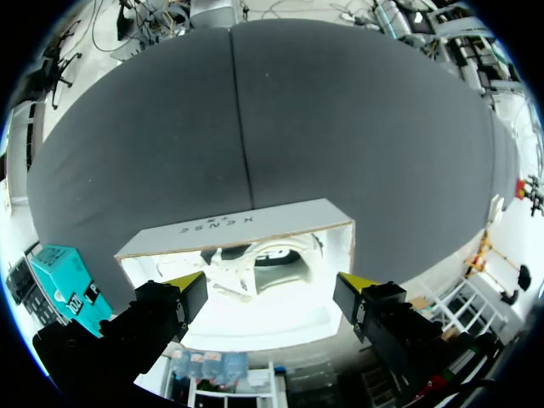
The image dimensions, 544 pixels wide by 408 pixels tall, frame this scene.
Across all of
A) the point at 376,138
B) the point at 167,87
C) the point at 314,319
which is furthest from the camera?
the point at 314,319

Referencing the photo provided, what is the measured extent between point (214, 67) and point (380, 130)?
1.042 ft

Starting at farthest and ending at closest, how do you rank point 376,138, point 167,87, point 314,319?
point 314,319 > point 376,138 > point 167,87

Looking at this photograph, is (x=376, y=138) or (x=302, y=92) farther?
(x=376, y=138)

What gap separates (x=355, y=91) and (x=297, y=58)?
118 mm

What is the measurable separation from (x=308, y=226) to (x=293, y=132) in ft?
0.499

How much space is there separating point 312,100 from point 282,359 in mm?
2831

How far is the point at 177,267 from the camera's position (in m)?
0.257

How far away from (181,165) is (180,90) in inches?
5.25

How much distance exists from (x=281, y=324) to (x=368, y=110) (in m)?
0.501

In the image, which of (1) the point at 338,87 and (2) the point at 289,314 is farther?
(2) the point at 289,314

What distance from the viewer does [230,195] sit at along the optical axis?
11.57 inches

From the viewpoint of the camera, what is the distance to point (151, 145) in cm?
25.0

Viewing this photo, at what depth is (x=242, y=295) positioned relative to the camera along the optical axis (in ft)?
0.773

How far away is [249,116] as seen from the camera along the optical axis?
25.4cm

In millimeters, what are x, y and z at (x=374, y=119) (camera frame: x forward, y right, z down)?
(266, 190, -167)

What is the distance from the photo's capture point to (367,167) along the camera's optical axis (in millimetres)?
296

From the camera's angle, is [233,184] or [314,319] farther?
[314,319]

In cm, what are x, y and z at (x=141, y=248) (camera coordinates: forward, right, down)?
(22.5, -20.9, 6.4)

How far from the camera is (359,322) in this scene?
67 mm

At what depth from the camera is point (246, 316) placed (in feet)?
1.260

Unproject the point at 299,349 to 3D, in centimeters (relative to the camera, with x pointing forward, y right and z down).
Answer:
(179.6, 35.1, 184.2)

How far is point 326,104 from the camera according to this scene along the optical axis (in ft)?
0.838
